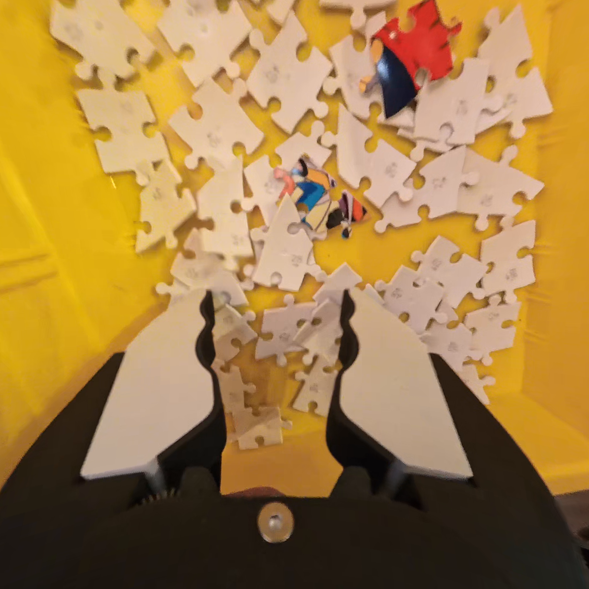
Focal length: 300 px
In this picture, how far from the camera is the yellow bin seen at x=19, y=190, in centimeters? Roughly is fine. 8 centimeters
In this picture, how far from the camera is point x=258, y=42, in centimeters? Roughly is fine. 12 centimeters
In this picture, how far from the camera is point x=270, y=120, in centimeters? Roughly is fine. 13 centimeters
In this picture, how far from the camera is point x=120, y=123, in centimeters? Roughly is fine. 12 centimeters
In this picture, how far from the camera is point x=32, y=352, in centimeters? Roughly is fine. 8 centimeters
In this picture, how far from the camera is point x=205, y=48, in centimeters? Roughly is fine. 12 centimeters
